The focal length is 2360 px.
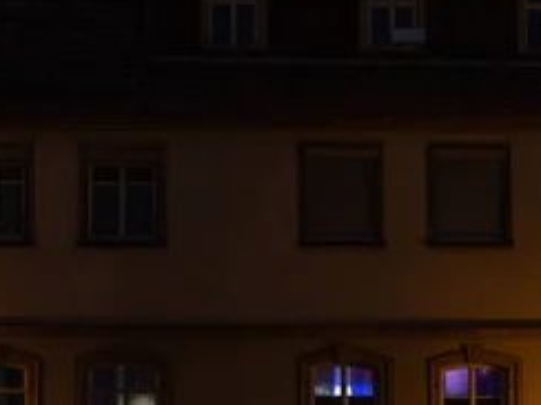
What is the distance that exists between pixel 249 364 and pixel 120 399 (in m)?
1.93

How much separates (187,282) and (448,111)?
4.54 m

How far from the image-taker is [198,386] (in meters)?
34.2

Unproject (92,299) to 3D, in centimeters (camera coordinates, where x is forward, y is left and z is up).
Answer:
(3405, 257, -140)

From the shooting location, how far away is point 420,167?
113ft

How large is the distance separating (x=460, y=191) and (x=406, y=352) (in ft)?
8.18

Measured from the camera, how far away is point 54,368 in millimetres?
33998

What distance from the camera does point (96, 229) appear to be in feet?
112

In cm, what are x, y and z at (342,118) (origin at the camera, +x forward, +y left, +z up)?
(3427, -105, 122)

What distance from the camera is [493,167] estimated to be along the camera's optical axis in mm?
34724

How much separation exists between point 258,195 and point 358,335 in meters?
2.50

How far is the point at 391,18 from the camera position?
35531 millimetres

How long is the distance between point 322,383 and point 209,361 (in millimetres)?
1724

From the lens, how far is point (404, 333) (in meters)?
34.5

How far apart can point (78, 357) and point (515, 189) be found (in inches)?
268

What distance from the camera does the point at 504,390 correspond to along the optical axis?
34.8m

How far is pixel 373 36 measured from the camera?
35.5m

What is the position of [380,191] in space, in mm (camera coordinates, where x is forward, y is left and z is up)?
(34537, -1603, 162)
